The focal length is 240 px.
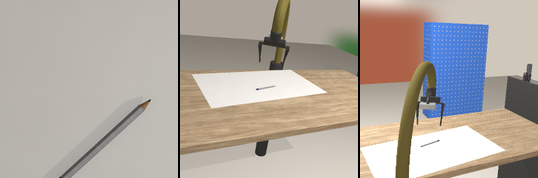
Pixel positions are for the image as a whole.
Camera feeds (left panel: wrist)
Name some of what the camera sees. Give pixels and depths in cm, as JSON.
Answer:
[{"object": "pencil", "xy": [100, 145], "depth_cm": 21.5}]

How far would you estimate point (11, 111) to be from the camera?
22.3 cm

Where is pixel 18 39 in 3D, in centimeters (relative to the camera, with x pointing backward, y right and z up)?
(-21.3, -6.2, 4.4)

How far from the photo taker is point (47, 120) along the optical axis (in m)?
0.222

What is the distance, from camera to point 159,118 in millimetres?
216

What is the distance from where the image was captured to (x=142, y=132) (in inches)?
8.60

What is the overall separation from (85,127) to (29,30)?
0.100 metres

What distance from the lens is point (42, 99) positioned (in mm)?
220

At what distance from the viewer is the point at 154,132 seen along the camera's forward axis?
0.218 meters

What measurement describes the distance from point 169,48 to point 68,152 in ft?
0.436

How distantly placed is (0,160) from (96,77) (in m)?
0.119

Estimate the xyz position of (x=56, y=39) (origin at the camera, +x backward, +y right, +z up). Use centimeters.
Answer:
(-21.1, -2.8, 4.3)

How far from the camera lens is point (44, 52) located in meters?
0.213

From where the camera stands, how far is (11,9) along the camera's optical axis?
0.210 meters
